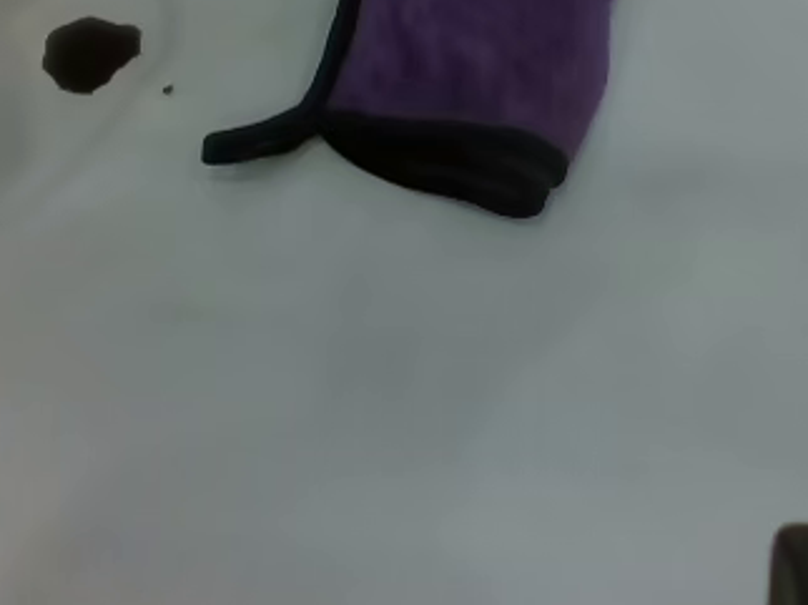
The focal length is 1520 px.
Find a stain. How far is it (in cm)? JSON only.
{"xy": [94, 53], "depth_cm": 61.2}
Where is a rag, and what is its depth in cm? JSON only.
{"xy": [470, 53], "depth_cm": 57.7}
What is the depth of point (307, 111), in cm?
57.9
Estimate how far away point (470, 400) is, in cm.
52.4
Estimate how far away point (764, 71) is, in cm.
58.5
